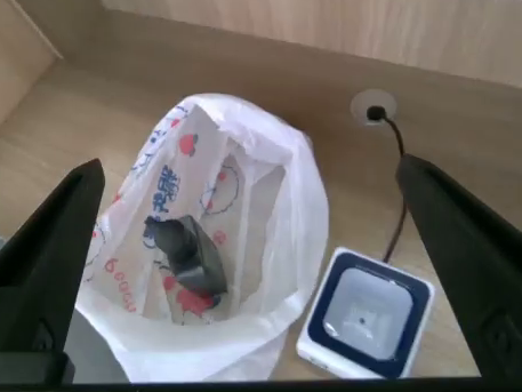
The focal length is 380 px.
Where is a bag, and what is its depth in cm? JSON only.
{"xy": [224, 170], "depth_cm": 49.6}
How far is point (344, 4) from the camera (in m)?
0.480
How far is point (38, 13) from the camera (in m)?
0.643
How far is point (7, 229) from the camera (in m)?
0.563
